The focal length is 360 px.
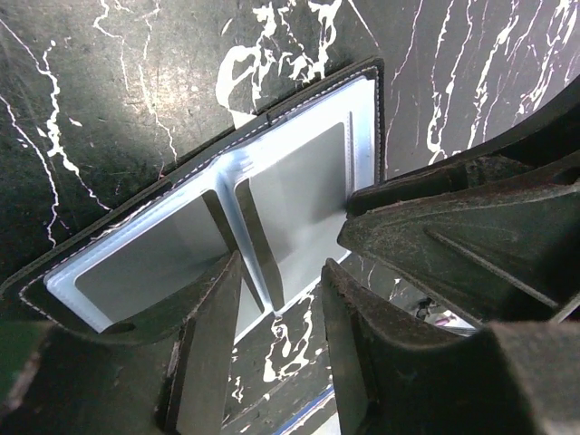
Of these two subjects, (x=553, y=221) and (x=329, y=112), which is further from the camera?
(x=329, y=112)

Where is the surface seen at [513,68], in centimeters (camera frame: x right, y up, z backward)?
(16.4, 10.8, -25.1)

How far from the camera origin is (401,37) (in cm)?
16.2

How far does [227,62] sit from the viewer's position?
11.5cm

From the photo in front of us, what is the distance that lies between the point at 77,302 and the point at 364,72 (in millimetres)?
141

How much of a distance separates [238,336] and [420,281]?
93 millimetres

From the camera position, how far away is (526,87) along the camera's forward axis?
0.281 meters

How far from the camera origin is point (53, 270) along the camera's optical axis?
10.7 cm

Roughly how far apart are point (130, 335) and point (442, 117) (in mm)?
216

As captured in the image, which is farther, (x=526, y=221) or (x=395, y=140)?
(x=395, y=140)

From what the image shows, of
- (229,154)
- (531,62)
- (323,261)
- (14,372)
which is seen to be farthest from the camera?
(531,62)

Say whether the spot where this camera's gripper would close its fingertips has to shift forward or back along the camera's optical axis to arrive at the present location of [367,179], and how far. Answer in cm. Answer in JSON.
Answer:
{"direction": "forward", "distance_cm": 3.5}

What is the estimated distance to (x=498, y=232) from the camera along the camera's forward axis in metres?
0.126

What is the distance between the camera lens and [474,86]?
22.7cm

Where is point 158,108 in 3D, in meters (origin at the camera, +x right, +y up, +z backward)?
(-0.038, 0.034, -0.108)

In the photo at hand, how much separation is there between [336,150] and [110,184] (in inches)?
3.63

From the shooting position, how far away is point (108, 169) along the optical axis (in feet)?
0.350

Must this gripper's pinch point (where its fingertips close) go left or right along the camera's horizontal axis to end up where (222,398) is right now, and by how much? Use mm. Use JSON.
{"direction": "left", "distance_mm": 17}

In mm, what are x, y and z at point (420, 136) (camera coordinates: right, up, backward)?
(83, 50, -213)

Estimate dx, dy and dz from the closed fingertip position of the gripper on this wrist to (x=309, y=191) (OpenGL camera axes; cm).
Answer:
(1.3, 3.1, -0.6)

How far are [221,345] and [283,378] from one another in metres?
0.156

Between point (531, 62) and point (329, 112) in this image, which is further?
point (531, 62)

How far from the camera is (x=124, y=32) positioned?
0.305ft

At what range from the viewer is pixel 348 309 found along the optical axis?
90mm

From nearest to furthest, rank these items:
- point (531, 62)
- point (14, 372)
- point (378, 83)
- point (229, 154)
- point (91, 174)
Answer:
point (14, 372) < point (91, 174) < point (229, 154) < point (378, 83) < point (531, 62)

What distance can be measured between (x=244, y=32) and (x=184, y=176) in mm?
51

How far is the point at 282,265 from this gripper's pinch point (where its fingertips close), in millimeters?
20
